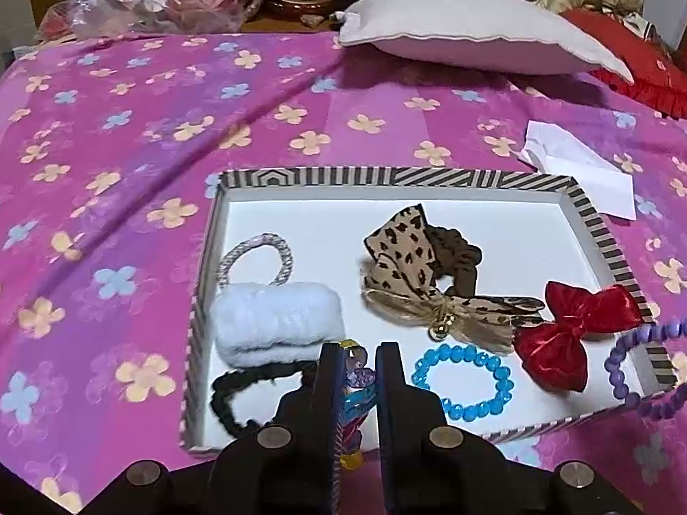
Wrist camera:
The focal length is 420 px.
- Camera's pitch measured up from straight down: 39 degrees
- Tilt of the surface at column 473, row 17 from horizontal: 18 degrees
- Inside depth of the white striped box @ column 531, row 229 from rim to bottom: 1.3 in
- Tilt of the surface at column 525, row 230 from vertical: 89 degrees
